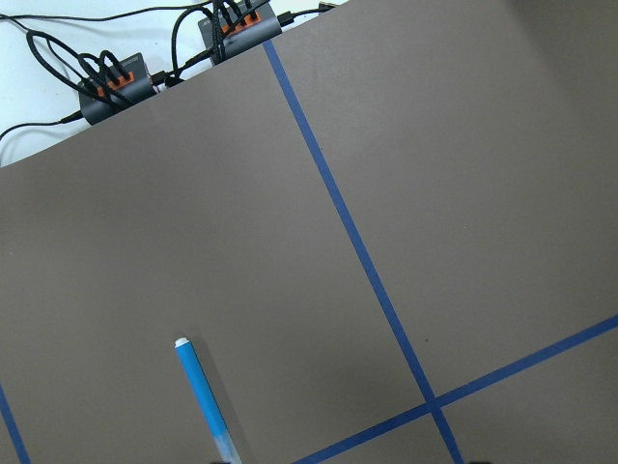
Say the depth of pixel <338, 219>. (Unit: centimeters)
44.5
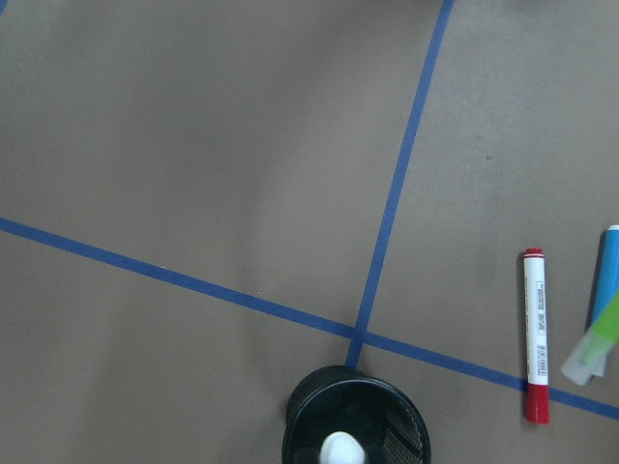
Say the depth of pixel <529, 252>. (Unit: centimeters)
38.6
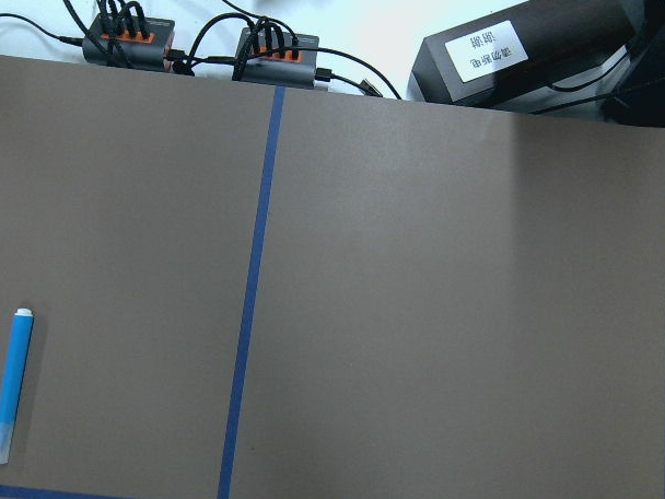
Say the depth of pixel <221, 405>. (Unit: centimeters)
45.2
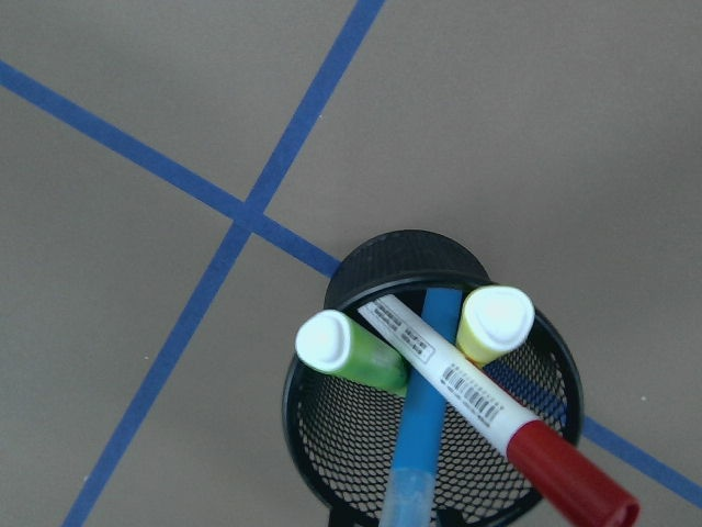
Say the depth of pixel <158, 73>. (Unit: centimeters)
22.3
